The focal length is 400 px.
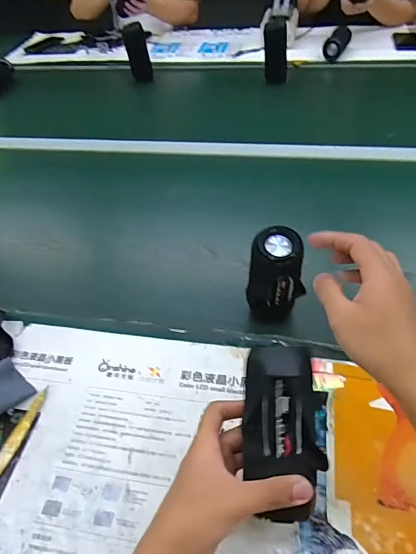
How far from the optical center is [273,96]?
4.150 ft

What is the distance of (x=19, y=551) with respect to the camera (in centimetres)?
40.6

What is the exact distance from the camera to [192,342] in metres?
0.561

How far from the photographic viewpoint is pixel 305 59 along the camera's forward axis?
49.92 inches

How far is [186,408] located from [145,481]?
3.69 inches

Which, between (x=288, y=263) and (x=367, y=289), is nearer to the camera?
(x=367, y=289)

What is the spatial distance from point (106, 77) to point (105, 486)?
4.075 feet

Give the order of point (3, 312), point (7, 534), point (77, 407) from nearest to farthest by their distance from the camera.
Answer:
point (7, 534) → point (77, 407) → point (3, 312)

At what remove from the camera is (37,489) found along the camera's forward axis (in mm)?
446

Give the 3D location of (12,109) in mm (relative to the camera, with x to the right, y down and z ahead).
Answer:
(-657, -563, 1344)

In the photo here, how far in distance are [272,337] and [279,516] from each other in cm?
24.5

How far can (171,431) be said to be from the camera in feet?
1.574

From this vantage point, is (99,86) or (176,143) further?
(99,86)

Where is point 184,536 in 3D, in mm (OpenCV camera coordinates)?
(-19, 206, 318)

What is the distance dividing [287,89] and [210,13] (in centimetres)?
72.7

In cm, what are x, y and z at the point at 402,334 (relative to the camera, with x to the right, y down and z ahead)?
(16.0, 4.7, 32.8)

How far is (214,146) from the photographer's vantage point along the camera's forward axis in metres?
0.971

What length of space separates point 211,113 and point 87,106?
1.353ft

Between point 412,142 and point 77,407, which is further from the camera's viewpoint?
point 412,142

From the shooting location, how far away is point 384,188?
0.961 meters

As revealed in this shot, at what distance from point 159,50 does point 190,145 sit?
2.358 ft

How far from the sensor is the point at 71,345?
0.574 m

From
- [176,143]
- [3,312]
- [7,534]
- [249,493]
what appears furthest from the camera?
[176,143]
